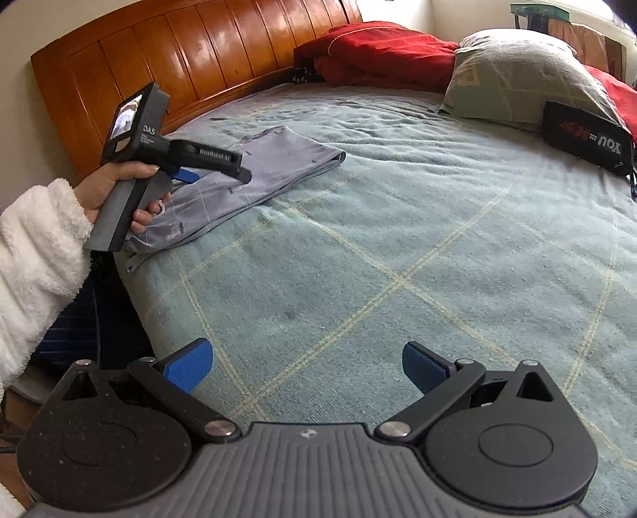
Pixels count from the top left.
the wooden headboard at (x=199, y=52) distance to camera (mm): 789
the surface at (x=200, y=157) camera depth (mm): 290
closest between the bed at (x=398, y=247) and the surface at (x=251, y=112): bed at (x=398, y=247)
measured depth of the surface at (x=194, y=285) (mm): 282
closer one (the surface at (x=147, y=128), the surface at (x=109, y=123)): surface at (x=147, y=128)
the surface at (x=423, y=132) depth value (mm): 452
